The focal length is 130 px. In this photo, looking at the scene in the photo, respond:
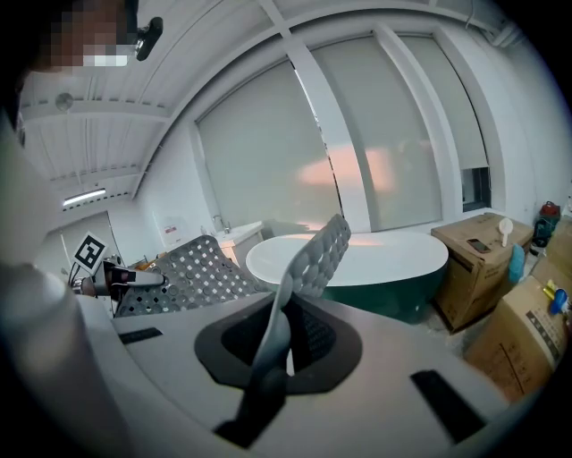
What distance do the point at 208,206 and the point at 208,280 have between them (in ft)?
5.512

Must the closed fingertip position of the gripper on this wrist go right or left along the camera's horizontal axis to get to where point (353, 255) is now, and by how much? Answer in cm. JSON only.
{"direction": "right", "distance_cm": 55.2}

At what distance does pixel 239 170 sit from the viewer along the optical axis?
4.926ft

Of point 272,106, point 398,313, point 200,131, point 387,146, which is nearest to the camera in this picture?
point 398,313

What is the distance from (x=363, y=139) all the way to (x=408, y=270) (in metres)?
1.095

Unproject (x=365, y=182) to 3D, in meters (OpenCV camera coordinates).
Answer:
(0.711, -0.407, 1.087)

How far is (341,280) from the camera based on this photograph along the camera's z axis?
552 mm

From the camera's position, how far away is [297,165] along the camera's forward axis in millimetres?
1257

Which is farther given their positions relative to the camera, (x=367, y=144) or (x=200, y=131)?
(x=200, y=131)

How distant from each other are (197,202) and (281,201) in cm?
125.4

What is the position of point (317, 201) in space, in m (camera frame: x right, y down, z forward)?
(0.307, -0.248, 1.290)

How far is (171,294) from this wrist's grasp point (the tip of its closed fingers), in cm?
28.3

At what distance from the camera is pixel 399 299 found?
0.467 m

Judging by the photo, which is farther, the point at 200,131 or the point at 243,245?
the point at 200,131

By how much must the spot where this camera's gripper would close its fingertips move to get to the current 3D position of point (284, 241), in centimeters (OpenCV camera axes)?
(-0.9, 8.1, 108.8)

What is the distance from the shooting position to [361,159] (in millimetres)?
1041

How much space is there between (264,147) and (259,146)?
0.231ft

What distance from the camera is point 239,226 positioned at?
1.598 metres

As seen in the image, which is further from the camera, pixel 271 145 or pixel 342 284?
pixel 271 145

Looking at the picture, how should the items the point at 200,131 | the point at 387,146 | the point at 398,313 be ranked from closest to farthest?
1. the point at 398,313
2. the point at 387,146
3. the point at 200,131

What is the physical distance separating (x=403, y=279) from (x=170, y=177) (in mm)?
3111

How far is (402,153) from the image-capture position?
87.8 cm

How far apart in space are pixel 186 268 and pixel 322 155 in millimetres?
1297

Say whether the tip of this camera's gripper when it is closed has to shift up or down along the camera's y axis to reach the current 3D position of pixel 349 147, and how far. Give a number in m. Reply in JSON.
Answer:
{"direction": "up", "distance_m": 0.686}

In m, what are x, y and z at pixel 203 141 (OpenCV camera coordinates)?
(-1.207, -1.239, 1.588)

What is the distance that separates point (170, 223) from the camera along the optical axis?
192.9 cm

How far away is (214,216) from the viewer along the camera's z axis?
1.666m
